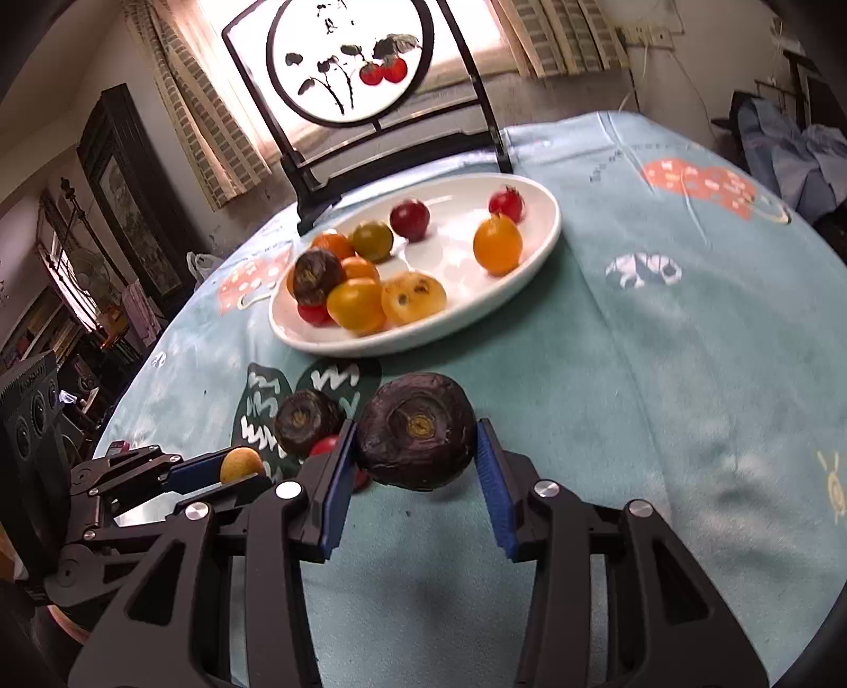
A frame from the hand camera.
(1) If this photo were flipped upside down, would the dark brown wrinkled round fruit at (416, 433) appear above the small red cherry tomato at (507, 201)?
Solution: Yes
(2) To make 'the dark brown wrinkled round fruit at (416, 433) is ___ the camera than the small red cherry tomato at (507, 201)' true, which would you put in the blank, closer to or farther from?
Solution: Closer to
